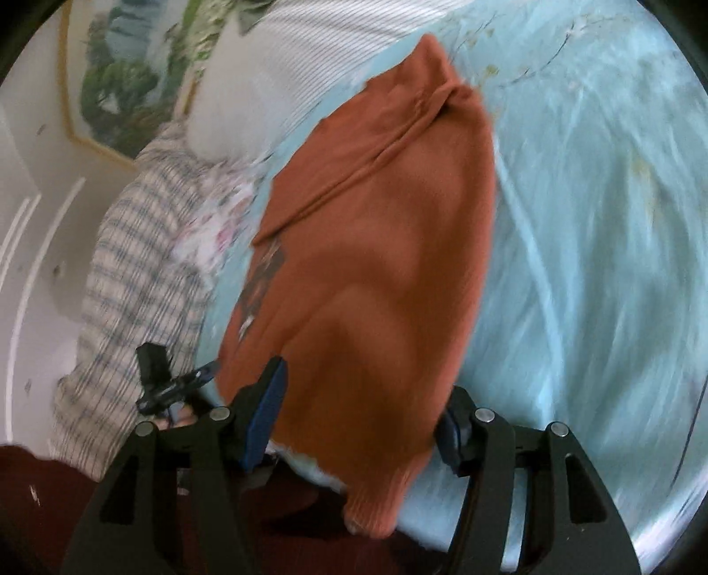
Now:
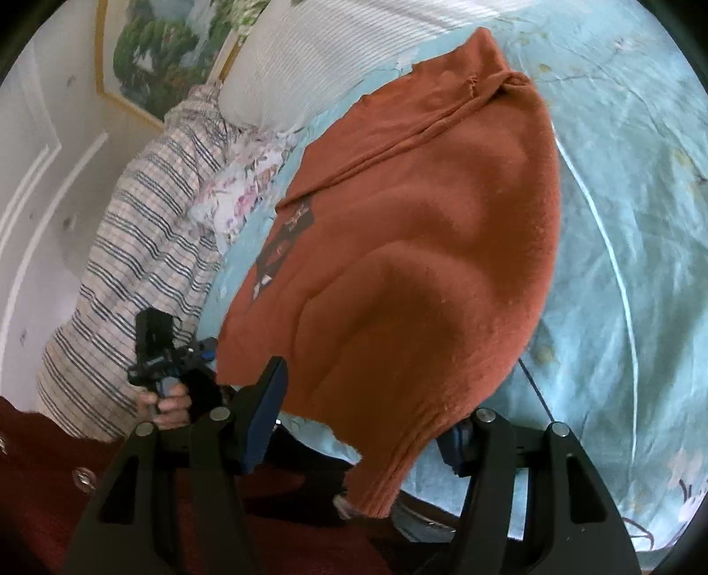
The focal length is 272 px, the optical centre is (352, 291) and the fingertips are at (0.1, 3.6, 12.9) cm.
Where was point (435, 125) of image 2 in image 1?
[386, 151]
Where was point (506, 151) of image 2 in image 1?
[448, 181]
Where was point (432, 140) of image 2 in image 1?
[384, 167]
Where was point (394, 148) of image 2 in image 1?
[351, 178]
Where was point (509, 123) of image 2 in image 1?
[453, 145]
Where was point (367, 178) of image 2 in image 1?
[330, 210]
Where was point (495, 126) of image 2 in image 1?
[440, 150]
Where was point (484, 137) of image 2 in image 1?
[429, 164]
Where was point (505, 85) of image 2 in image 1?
[450, 100]
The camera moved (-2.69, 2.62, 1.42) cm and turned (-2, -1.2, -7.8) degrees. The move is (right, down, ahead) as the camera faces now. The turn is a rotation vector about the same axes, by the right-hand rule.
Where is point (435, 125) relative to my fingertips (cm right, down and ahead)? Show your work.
In image 1: (386, 151)
Lens distortion: too large to triangulate
Estimated depth ≈ 23.9 cm
Right of the camera ≈ 8.8 cm
Down from the camera ≈ -17.4 cm
Offset = (right, down, depth) - fingertips = (8.8, -17.4, 23.9) - (0.1, 3.6, 12.9) = (8.7, -21.0, 11.0) cm
Between the fingers? no
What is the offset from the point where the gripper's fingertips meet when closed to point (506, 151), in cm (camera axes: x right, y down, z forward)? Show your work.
In image 1: (448, 181)
Lens distortion: too large to triangulate
Estimated depth ≈ 13.2 cm
Right of the camera ≈ 9.5 cm
Down from the camera ≈ -8.6 cm
Offset = (right, down, depth) - fingertips = (9.5, -8.6, 13.2) - (0.1, 3.6, 12.9) = (9.4, -12.2, 0.3) cm
Between the fingers? no
